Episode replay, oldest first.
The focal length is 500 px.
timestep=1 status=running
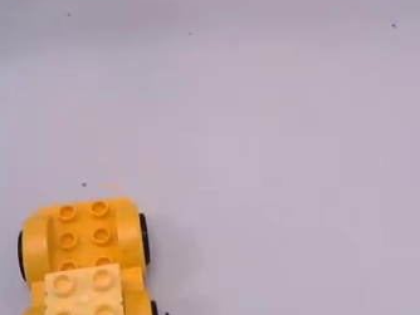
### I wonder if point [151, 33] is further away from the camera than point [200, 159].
Yes

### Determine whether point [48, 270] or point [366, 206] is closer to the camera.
Point [48, 270]

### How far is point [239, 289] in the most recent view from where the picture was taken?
25.5 centimetres

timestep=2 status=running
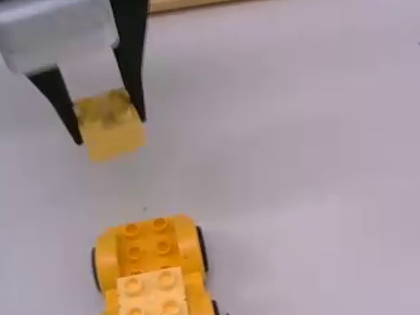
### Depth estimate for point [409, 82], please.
39.4 centimetres

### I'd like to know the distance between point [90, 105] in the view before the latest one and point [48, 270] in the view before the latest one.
13.3 centimetres

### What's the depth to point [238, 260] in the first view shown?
26.5 centimetres

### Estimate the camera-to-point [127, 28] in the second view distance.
24.3 centimetres

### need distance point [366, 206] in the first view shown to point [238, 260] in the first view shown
8.6 centimetres

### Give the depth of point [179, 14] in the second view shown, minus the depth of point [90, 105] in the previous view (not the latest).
16.6 centimetres

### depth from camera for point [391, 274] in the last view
27.5 centimetres

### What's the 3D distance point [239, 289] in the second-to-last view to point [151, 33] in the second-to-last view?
21.7 centimetres

